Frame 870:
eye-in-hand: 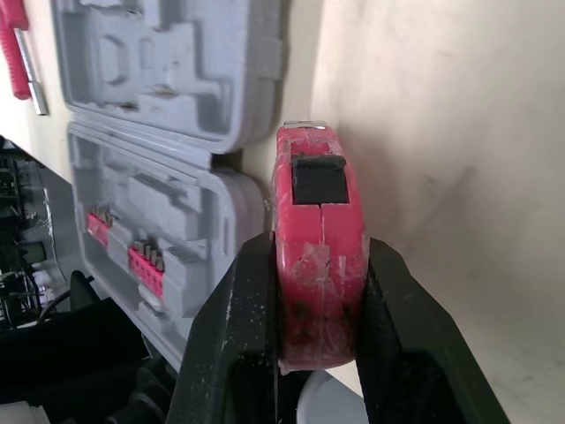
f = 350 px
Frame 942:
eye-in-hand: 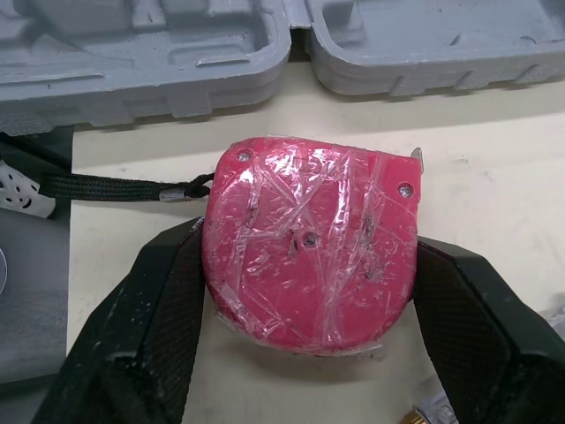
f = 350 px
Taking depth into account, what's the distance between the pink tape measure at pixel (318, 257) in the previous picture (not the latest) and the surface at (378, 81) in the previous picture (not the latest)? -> 2.4 in.
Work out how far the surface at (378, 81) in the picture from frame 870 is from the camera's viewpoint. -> 3.9 in.
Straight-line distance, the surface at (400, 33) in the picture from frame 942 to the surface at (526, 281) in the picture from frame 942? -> 3.8 in.
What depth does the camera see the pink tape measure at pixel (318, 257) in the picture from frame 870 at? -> 2.6 in.
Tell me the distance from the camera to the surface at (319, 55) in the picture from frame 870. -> 4.4 in.
